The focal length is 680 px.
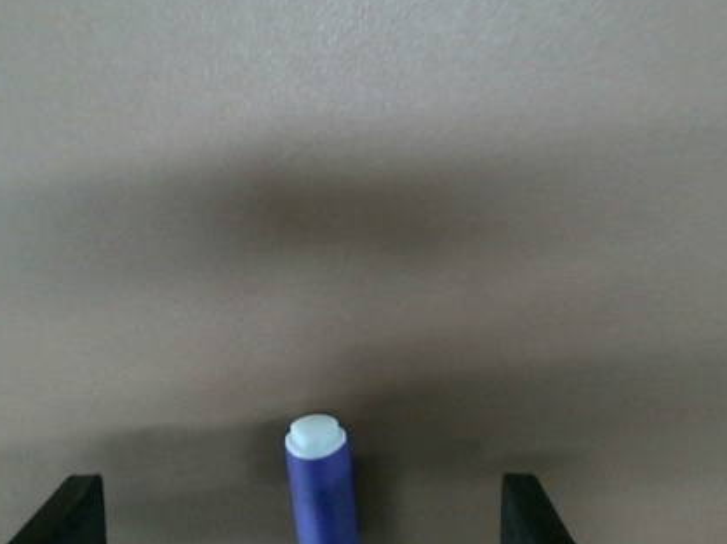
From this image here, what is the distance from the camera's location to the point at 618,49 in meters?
0.149

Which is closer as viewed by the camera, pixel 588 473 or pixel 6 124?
pixel 6 124

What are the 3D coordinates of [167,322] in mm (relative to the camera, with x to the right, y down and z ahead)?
(-48, 12, 166)

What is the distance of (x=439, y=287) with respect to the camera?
16.4 centimetres

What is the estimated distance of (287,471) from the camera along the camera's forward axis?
170 mm

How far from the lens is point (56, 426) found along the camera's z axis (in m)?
0.174

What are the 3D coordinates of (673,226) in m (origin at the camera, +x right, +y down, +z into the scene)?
(0.073, -0.011, 0.159)

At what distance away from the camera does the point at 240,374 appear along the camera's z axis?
170 mm

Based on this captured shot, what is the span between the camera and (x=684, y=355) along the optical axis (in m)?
0.167

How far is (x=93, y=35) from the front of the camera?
0.488ft

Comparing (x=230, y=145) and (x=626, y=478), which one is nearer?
(x=230, y=145)

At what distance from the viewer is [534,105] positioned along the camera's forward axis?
0.152 m

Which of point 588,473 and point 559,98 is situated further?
point 588,473

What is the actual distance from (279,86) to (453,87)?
1.56 inches

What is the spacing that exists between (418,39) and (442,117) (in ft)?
0.060

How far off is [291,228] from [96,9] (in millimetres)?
67

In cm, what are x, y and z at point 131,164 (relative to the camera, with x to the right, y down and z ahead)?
(-5.5, -2.5, 15.6)

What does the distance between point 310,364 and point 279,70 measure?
0.071m

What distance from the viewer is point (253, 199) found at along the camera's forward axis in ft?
0.520

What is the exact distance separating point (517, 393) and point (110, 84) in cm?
12.3
